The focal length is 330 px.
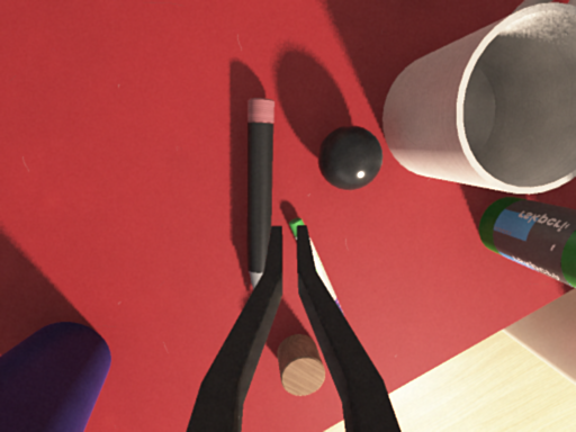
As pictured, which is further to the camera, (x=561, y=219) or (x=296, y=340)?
(x=296, y=340)

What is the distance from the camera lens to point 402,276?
25.3 centimetres

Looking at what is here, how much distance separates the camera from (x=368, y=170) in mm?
192

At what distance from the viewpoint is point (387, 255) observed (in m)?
0.248

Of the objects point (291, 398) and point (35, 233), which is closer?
point (35, 233)

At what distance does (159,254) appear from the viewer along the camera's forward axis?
226mm

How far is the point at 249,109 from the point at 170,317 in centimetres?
15.3

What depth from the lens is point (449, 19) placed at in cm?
21.7

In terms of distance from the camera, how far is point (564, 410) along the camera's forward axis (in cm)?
112.8

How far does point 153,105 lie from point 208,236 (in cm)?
9.0

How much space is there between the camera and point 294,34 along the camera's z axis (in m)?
0.207

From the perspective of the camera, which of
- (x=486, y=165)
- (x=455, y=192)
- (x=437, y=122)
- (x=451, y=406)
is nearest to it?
(x=437, y=122)

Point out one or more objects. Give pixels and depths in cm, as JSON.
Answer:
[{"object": "marker", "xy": [259, 182], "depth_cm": 20.8}, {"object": "cup", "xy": [53, 379], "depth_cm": 17.7}, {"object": "mug", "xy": [497, 107], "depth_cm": 22.7}, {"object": "cylinder", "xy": [300, 365], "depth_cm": 22.6}, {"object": "ball", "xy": [350, 158], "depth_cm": 18.8}]

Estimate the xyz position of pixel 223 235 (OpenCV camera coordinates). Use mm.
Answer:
(-44, 13, 229)

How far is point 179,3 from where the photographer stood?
19.6 centimetres

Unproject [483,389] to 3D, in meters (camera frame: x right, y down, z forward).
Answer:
(0.622, 0.554, 1.066)

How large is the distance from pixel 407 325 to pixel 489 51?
0.646 feet

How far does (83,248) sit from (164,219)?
5.5 centimetres
